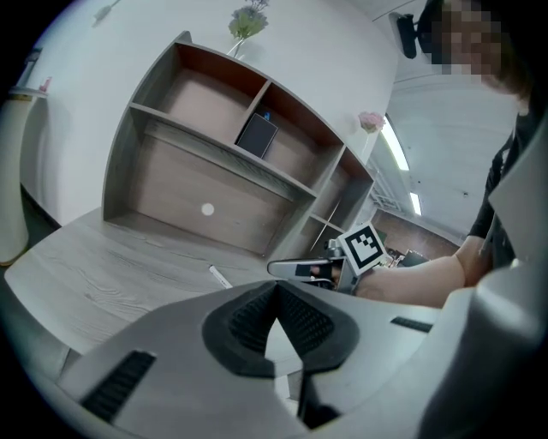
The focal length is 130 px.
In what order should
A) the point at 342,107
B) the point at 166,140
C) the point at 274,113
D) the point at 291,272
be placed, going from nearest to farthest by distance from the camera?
1. the point at 291,272
2. the point at 166,140
3. the point at 274,113
4. the point at 342,107

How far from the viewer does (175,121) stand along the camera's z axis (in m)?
0.148

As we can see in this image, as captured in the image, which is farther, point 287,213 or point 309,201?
point 287,213

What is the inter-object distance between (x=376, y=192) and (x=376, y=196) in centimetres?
11.8

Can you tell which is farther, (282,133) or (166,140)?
(282,133)

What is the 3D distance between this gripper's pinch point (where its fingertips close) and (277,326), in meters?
0.168

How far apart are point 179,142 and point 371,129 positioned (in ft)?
1.772

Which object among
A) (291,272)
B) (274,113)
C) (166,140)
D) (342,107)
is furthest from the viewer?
(342,107)

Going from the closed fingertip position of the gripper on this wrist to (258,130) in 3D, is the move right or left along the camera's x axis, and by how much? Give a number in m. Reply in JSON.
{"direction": "left", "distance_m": 0.042}

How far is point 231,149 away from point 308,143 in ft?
0.761

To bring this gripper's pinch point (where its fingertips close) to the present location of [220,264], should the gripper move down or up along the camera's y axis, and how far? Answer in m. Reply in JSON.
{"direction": "down", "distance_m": 0.049}

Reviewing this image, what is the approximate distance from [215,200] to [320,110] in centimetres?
41.6

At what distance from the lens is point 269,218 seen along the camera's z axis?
1.252 ft

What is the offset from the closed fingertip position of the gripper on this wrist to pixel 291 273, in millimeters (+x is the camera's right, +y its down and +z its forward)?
(15, 20, 59)

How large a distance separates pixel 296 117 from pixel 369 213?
4.031 m

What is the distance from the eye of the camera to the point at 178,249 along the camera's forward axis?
24.2cm

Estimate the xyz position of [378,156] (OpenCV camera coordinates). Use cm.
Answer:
(173.6, -106.9, 167.5)

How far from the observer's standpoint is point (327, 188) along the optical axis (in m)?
0.411

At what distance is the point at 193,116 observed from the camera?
0.725ft

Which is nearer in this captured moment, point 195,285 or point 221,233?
point 195,285

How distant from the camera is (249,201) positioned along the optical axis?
1.134 ft

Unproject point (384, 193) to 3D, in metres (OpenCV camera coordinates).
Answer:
(2.822, -0.697, 2.681)

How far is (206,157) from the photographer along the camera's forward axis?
10.24 inches

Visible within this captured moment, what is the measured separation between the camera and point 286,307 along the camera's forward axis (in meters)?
0.091

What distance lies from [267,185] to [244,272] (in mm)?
228

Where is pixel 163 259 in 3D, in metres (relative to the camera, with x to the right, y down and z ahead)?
(-0.214, 0.075, 0.198)

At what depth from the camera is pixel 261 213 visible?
1.213 feet
